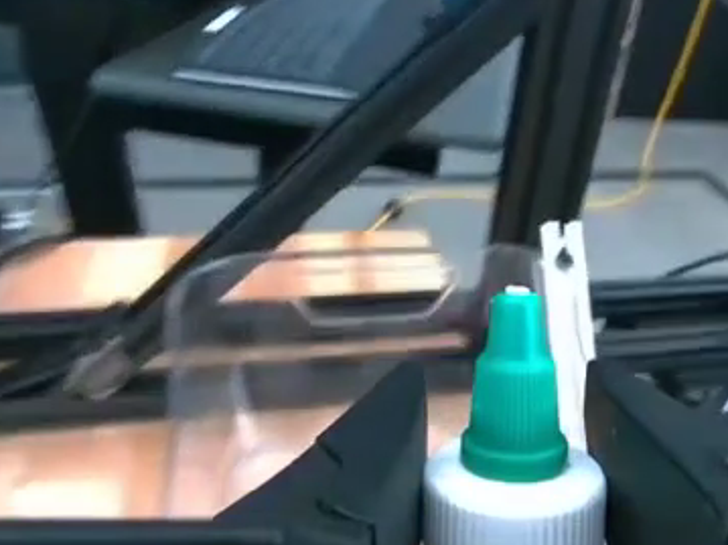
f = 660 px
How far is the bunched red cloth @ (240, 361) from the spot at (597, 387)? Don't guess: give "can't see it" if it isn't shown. can't see it
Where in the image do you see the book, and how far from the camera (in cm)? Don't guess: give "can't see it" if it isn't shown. can't see it
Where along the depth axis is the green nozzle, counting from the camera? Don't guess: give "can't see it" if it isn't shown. 8.3 cm
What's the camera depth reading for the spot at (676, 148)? 279.1 cm
